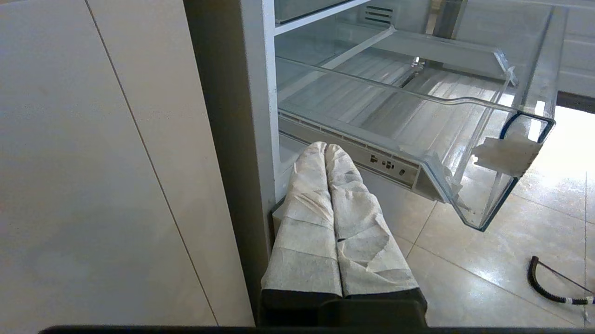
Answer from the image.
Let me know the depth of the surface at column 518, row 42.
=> approximately 582 mm
